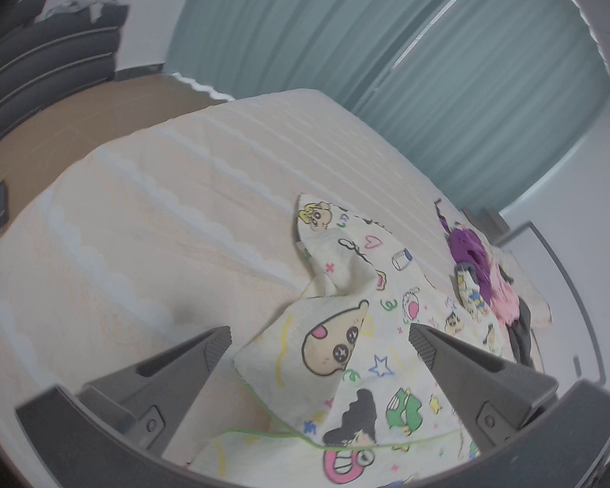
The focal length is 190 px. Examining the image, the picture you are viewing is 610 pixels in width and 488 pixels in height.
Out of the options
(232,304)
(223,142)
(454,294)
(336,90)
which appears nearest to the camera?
(232,304)

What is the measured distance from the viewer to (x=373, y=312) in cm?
17.3

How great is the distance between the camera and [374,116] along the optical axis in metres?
1.089

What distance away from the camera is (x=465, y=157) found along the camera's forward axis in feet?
3.616

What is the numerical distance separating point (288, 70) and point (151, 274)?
1.492 m

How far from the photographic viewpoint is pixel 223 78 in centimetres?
109.1

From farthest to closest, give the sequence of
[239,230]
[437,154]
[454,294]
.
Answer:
1. [437,154]
2. [454,294]
3. [239,230]

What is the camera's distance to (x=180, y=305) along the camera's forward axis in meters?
0.106

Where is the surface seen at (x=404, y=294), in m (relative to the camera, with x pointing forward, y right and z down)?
(0.210, 0.121, 0.063)

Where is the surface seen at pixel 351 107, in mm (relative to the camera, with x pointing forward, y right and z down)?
(1098, 303, -936)

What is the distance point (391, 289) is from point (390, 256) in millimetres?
48

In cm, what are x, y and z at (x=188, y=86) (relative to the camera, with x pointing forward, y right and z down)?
(110.2, -96.4, -123.9)

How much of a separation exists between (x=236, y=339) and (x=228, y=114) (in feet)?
1.062

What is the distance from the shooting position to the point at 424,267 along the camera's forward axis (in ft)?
0.959

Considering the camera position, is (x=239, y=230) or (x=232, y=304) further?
(x=239, y=230)

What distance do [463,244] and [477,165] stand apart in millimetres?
1350

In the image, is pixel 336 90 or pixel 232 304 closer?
pixel 232 304

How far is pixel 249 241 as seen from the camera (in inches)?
6.26

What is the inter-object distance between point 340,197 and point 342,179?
62 mm

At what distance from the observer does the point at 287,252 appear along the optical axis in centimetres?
17.1

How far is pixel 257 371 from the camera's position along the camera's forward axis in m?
0.095

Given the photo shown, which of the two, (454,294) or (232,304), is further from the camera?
(454,294)

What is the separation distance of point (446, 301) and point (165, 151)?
1.342 feet
